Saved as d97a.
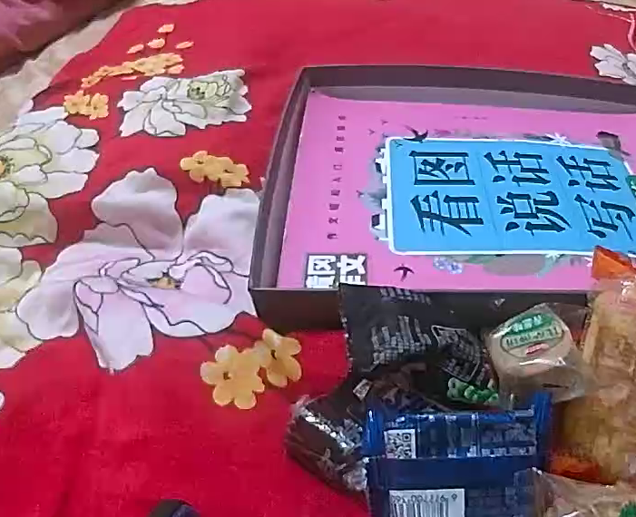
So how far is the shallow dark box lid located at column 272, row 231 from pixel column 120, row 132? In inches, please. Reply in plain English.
The distance from the shallow dark box lid located at column 272, row 231 to pixel column 120, row 132 is 6.7 inches.
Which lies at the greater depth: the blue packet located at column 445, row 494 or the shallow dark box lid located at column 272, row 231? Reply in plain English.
Between the blue packet located at column 445, row 494 and the shallow dark box lid located at column 272, row 231, the object deeper in the scene is the shallow dark box lid.
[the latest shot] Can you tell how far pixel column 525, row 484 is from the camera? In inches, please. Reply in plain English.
From the lens, pixel column 525, row 484 is about 6.8 inches away.
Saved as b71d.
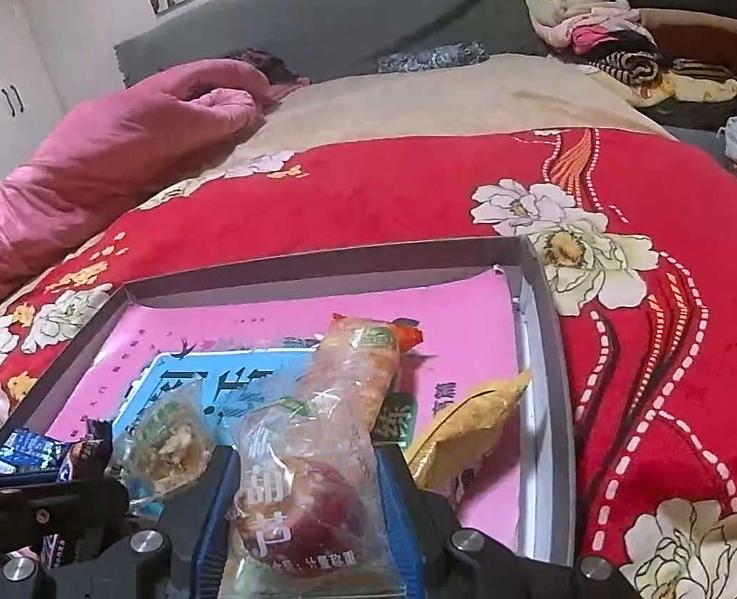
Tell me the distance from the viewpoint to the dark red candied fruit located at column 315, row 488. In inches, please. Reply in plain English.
The dark red candied fruit located at column 315, row 488 has a depth from the camera of 3.6 inches.
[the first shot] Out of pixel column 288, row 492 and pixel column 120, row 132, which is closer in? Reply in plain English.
When pixel column 288, row 492 and pixel column 120, row 132 are compared by distance to the camera, the closer is pixel column 288, row 492.
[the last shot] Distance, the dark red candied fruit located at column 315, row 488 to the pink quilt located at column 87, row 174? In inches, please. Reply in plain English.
The 3D distance between the dark red candied fruit located at column 315, row 488 and the pink quilt located at column 87, row 174 comes to 30.4 inches.
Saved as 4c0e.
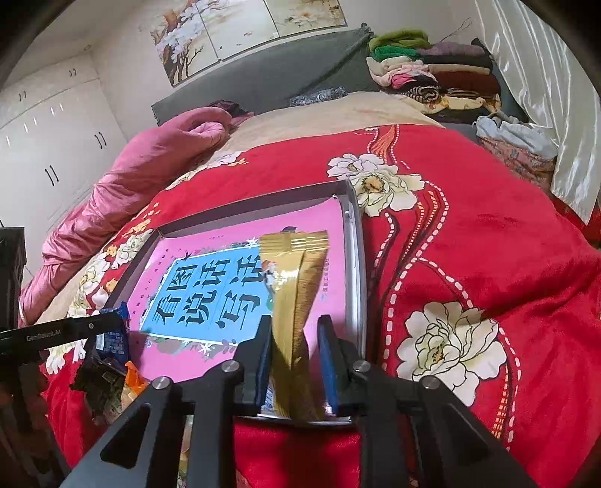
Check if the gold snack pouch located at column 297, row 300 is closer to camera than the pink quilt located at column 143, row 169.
yes
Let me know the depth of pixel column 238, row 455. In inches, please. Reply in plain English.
From the lens, pixel column 238, row 455 is about 4.1 inches away.
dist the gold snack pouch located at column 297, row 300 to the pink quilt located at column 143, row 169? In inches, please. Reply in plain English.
The straight-line distance between the gold snack pouch located at column 297, row 300 and the pink quilt located at column 143, row 169 is 31.6 inches.
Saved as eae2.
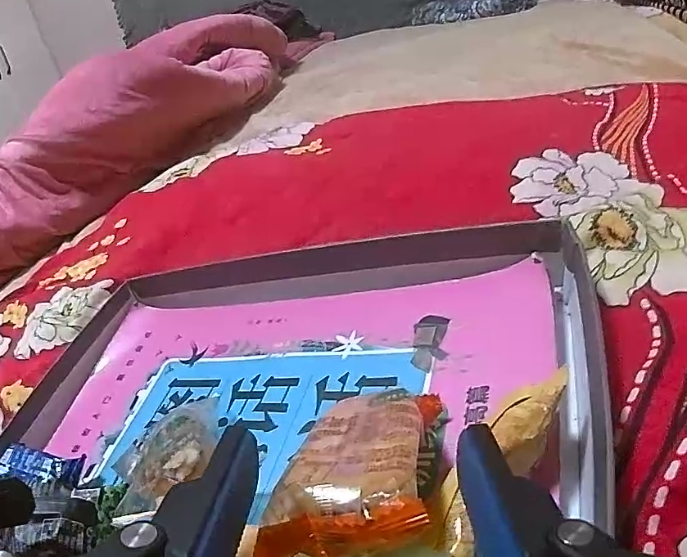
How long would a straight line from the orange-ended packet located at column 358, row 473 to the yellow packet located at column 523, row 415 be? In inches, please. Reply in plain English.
Measured in 3D, the distance from the orange-ended packet located at column 358, row 473 to the yellow packet located at column 523, row 415 is 2.4 inches.
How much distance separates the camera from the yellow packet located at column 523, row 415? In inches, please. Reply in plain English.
The scene depth at the yellow packet located at column 523, row 415 is 5.9 inches.
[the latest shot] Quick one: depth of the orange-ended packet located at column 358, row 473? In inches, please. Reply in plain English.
Measured from the camera, the orange-ended packet located at column 358, row 473 is 4.8 inches away.
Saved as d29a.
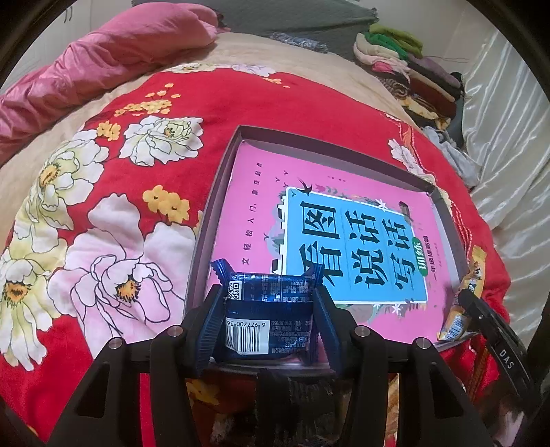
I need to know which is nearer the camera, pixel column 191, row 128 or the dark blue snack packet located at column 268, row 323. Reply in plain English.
In this photo, of pixel column 191, row 128 and the dark blue snack packet located at column 268, row 323, the one closer to the camera is the dark blue snack packet located at column 268, row 323.
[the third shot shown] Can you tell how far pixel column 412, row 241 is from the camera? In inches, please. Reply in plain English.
Pixel column 412, row 241 has a depth from the camera of 6.5 inches.
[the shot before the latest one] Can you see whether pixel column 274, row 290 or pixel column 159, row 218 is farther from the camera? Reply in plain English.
Depth comparison of pixel column 274, row 290 and pixel column 159, row 218: the farther is pixel column 159, row 218.
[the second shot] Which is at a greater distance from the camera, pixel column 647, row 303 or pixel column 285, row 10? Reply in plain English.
Of pixel column 647, row 303 and pixel column 285, row 10, the one sitting further away is pixel column 285, row 10.
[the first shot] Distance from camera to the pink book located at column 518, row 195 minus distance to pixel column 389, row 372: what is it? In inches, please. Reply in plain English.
From the viewpoint, the pink book located at column 518, row 195 is farther than pixel column 389, row 372 by approximately 4.9 inches.
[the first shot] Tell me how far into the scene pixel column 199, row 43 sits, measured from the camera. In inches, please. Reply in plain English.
The z-distance from the camera to pixel column 199, row 43 is 20.4 inches.
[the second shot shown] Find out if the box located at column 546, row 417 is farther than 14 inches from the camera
no
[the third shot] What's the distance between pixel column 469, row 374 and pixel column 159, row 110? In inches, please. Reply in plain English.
From pixel column 469, row 374 to pixel column 159, row 110 it is 108.6 inches.
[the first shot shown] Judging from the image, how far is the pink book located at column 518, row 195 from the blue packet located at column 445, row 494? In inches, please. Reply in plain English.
The actual distance between the pink book located at column 518, row 195 and the blue packet located at column 445, row 494 is close to 8.1 inches.
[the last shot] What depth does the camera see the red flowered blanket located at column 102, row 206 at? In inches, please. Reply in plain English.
The estimated depth of the red flowered blanket located at column 102, row 206 from the camera is 5.6 inches.
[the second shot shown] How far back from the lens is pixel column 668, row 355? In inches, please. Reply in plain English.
The distance from the camera to pixel column 668, row 355 is 6.1 inches.
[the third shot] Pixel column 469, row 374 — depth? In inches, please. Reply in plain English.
Pixel column 469, row 374 is at a depth of 3.8 inches.
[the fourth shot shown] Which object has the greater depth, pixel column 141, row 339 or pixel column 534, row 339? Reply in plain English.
Depth comparison of pixel column 141, row 339 and pixel column 534, row 339: the farther is pixel column 141, row 339.
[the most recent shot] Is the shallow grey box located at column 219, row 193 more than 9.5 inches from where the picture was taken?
no
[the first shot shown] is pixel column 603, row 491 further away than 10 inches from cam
no
